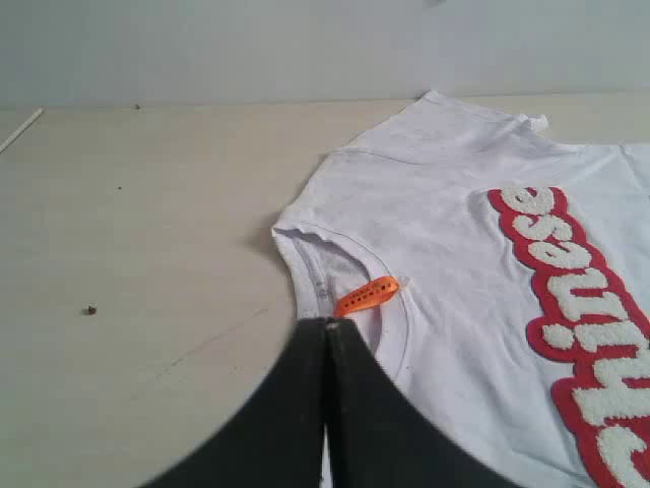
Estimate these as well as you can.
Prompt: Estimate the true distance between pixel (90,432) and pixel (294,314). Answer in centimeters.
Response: 14.2 cm

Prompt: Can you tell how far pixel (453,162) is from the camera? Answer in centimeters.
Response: 53.2 cm

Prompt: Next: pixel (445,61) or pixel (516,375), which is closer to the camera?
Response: Pixel (516,375)

